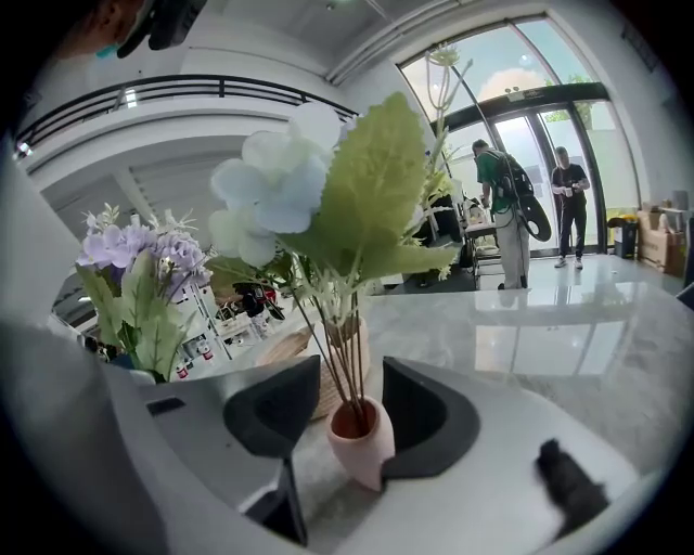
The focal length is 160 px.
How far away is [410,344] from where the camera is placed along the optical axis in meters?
0.317

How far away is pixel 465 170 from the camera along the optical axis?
2301 millimetres

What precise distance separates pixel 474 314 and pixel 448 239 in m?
2.713

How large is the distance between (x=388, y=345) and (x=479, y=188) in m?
3.404

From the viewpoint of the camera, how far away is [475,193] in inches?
91.25

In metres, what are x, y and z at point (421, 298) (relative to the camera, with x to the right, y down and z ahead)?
(0.236, 0.071, 0.512)

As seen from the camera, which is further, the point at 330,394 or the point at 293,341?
the point at 293,341

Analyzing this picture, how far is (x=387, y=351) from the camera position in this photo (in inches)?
12.50

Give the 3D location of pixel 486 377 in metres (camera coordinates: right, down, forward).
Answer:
(0.202, 0.149, 0.176)

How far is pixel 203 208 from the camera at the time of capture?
246.9 centimetres

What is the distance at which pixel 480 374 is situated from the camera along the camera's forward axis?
0.611 ft

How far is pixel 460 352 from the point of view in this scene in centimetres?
24.5

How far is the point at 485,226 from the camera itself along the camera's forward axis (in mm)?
1684

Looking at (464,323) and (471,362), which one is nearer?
(471,362)

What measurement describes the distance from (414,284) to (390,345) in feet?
8.872

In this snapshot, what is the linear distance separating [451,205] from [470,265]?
1007 mm

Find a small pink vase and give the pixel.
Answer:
[360, 439]

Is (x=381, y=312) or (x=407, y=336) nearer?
(x=407, y=336)
